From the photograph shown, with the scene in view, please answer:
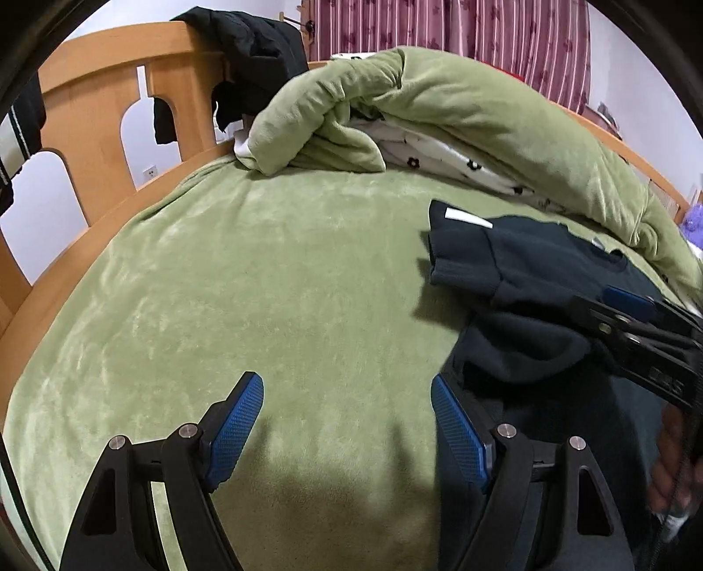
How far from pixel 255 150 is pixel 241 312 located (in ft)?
1.05

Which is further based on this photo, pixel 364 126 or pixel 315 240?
pixel 364 126

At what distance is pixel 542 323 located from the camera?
0.15m

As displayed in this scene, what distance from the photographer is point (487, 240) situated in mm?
207

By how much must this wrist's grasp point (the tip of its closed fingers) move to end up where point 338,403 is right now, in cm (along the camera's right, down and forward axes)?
(-0.6, 3.0, 4.2)

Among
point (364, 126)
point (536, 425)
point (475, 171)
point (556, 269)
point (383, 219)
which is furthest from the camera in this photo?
point (364, 126)

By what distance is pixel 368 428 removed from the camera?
0.527 ft

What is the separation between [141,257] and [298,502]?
34.9cm

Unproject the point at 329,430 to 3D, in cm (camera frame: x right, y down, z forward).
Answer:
(-1.1, 7.9, 16.0)

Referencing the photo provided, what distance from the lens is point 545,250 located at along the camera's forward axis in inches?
7.47

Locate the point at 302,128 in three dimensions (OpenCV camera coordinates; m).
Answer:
(-0.075, -0.298, 0.381)

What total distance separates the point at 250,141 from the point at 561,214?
60.4 centimetres

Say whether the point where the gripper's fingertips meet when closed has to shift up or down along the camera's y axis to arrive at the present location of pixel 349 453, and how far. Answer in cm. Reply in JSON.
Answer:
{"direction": "down", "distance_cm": 5.6}

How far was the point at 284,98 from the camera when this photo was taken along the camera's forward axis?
1.108 ft

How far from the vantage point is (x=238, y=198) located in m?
0.39

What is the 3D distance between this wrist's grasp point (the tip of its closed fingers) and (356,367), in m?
0.06

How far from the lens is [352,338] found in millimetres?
209

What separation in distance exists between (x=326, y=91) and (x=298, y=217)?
23.0cm

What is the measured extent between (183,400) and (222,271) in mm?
147

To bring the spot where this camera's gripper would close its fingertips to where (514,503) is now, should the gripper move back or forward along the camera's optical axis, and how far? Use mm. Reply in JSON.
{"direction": "back", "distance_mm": 88}

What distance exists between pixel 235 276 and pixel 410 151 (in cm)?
42.1

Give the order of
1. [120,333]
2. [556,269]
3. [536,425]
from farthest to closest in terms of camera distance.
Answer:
1. [120,333]
2. [556,269]
3. [536,425]

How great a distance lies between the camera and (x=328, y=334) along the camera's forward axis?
0.697 ft

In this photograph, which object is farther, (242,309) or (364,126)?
(364,126)

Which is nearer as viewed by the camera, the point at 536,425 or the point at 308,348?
the point at 536,425

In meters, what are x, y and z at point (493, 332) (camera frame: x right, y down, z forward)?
(0.106, 0.019, 0.176)

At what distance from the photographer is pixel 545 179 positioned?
1.131 feet
